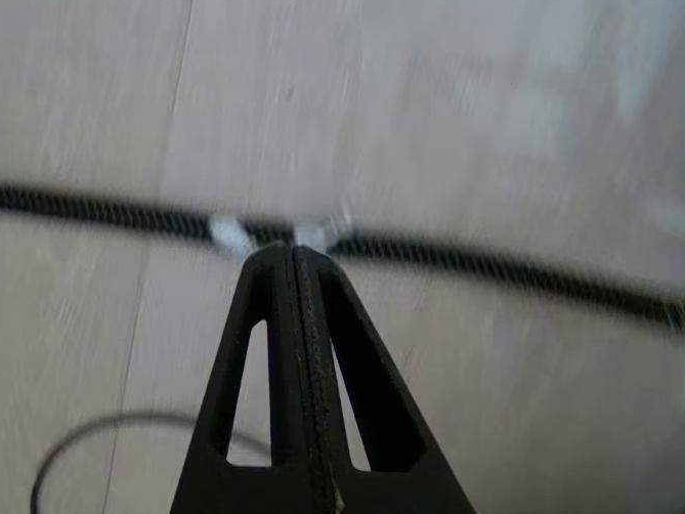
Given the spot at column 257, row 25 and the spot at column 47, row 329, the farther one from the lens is the spot at column 47, row 329.
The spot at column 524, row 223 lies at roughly 474 millimeters from the camera.
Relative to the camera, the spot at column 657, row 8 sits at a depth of 422 millimeters.
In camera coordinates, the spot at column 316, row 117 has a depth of 458 millimeters.
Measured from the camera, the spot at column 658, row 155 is 456 millimeters away.
